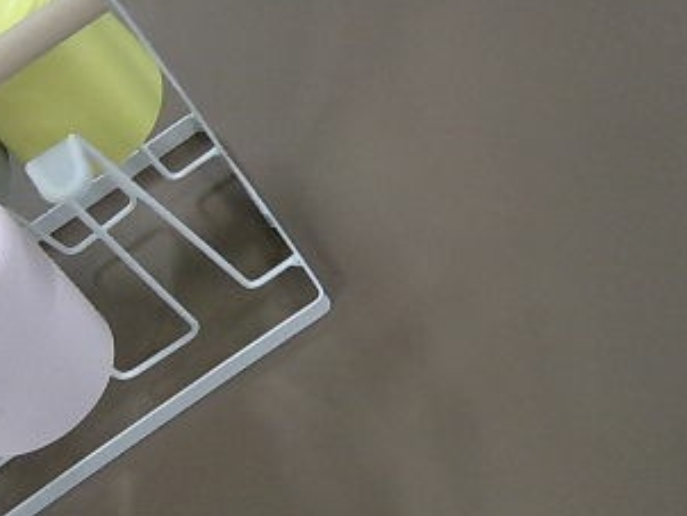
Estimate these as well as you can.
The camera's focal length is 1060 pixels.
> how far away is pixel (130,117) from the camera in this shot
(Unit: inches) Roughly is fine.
18 inches
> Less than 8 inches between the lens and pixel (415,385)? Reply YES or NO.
NO
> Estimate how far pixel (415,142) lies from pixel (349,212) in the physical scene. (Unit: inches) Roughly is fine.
2 inches
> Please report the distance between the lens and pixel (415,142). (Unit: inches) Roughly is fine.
20 inches
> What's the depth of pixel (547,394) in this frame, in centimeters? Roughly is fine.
45 centimeters
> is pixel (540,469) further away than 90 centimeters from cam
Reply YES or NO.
NO
